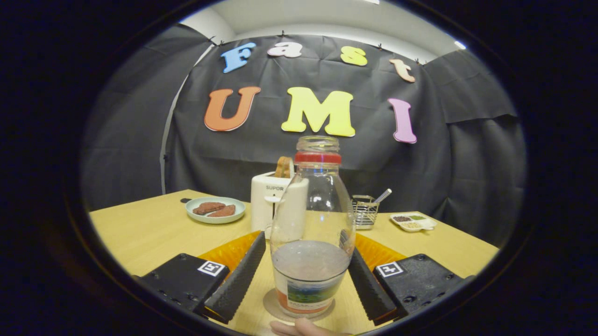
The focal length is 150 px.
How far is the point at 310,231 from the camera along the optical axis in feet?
0.288

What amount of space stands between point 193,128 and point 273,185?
747 mm

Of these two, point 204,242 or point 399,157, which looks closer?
point 204,242

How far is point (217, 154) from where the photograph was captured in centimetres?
65.8

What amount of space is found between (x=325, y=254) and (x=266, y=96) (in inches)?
31.24

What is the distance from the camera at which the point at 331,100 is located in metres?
0.660

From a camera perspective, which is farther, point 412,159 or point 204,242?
point 412,159

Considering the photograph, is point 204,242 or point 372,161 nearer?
point 204,242

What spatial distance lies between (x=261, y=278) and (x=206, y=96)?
3.320 ft

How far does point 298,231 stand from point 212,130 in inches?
31.32

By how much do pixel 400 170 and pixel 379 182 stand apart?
142 millimetres

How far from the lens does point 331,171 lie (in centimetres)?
10.1

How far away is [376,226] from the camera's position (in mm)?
411

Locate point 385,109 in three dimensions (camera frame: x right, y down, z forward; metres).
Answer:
(0.429, -0.385, 0.651)

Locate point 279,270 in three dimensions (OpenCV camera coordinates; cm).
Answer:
(-1.7, 8.1, 8.9)

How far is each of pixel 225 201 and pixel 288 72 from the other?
0.804 meters

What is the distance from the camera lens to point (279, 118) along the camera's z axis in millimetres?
657

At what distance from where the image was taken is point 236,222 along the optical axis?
0.381 metres

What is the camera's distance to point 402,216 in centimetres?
46.4

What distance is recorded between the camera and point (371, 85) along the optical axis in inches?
26.10

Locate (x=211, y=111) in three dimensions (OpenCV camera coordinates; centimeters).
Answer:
(-50.6, -39.1, 66.6)
